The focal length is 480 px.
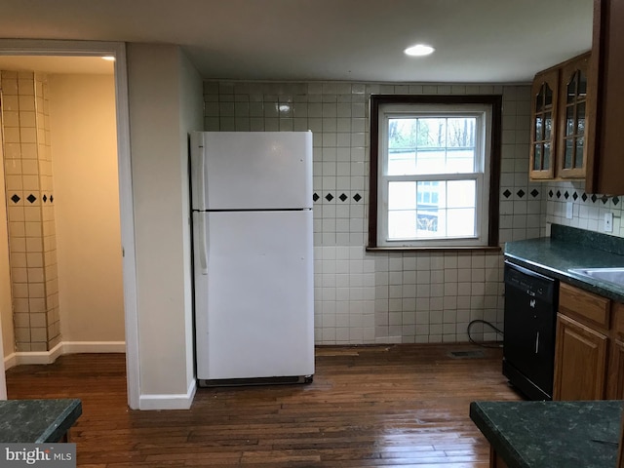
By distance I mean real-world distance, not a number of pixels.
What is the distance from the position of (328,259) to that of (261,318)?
3.19 feet

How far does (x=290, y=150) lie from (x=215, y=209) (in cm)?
60

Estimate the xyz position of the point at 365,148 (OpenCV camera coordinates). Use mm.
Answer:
(428, -687, 3857)

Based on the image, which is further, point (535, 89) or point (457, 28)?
point (535, 89)

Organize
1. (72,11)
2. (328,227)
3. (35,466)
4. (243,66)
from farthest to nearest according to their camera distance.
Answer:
(328,227) → (243,66) → (72,11) → (35,466)

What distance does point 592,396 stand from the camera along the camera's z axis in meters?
2.34

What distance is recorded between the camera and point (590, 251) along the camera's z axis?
3230mm

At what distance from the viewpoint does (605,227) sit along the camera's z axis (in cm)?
320

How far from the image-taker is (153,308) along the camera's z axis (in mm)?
2883

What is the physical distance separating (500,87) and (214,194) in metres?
2.48

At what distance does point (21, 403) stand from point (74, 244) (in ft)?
9.49

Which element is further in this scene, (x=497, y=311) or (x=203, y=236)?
(x=497, y=311)

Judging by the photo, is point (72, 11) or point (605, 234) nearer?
point (72, 11)

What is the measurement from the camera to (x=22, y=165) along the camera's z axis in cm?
356

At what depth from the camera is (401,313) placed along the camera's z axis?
13.2 feet

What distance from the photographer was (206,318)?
311cm

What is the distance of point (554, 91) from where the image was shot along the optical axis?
318 cm

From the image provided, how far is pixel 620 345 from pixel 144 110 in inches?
107

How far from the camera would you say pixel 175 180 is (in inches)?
110

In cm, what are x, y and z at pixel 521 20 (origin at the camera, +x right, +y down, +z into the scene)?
(101, -102, 230)

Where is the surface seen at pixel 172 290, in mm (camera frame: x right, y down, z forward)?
(-840, 337, 2877)

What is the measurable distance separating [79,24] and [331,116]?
1.95m

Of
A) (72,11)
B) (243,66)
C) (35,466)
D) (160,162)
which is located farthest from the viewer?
(243,66)
